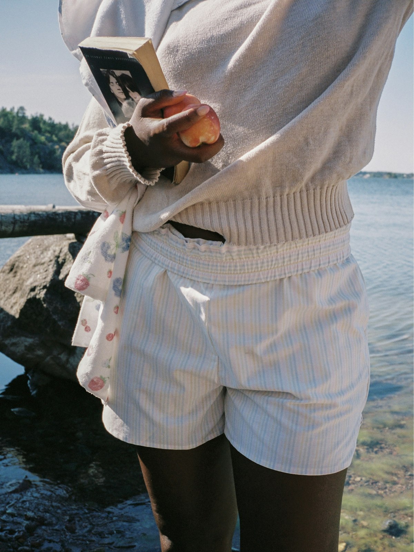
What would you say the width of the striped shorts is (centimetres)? 32.1 centimetres
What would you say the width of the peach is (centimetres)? 6.3 centimetres
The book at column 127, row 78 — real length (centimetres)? 20.2 centimetres
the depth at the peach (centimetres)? 91.0 centimetres
